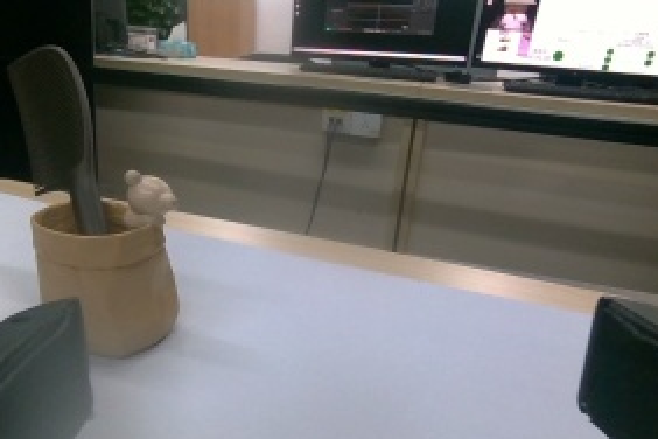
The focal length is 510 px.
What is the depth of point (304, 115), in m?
1.512
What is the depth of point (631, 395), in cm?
7.9
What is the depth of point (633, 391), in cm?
7.8
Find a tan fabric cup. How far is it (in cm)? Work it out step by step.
Pixel: (108, 269)
Edge pixels: (39, 287), (171, 269)
Apparent size = √((171 - 39)² + (287 - 269)²) = 133 px
True size ≈ 7.8 cm
Depth = focal length · true size / apparent size = 510 · 7.8 / 133 = 29.9 cm
